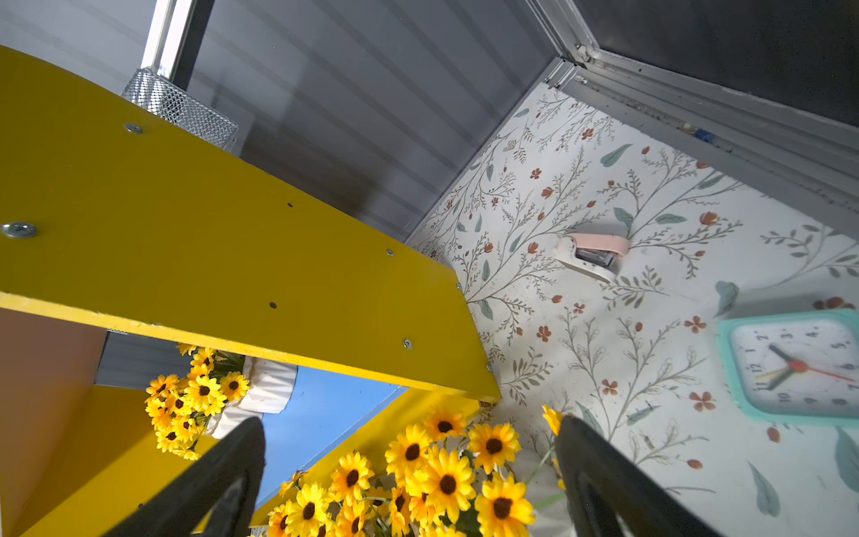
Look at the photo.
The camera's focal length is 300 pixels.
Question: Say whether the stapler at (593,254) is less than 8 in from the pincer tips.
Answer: no

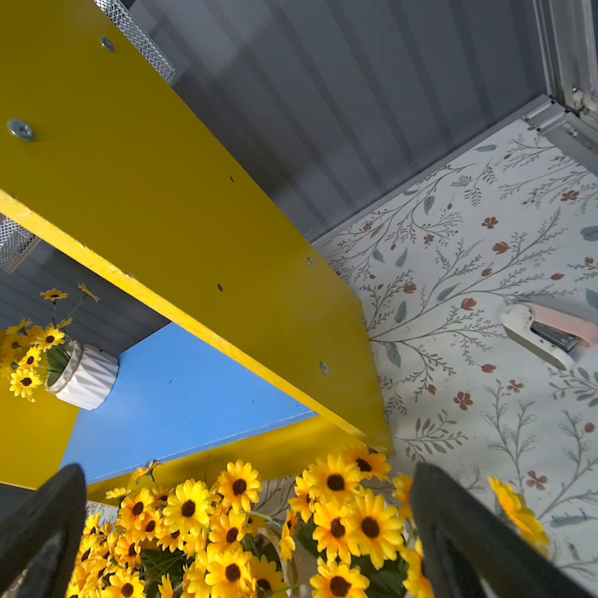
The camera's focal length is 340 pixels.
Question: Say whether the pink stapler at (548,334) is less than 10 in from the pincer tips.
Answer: no

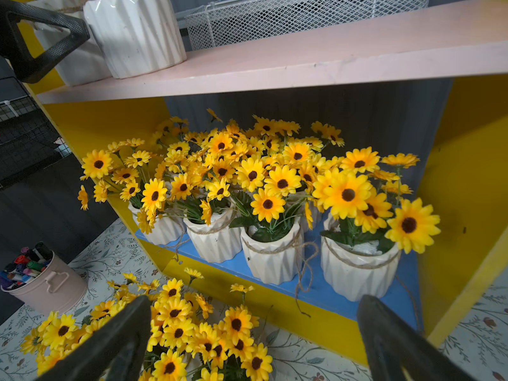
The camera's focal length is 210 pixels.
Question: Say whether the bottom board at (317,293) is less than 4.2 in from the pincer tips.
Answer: no

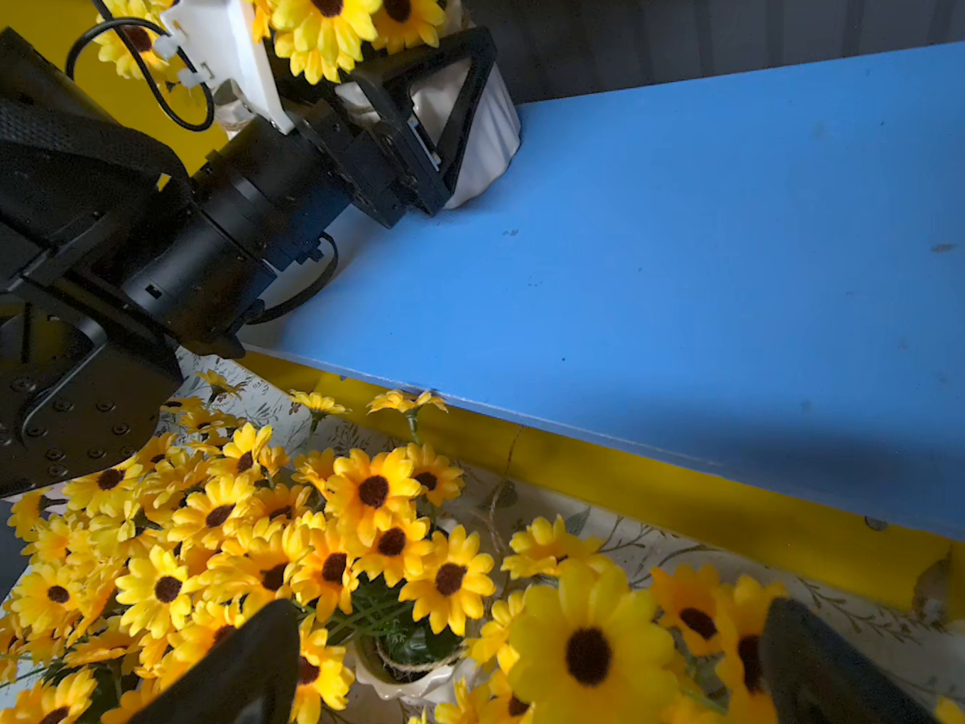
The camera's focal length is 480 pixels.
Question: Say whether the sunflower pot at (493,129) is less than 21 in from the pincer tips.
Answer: yes

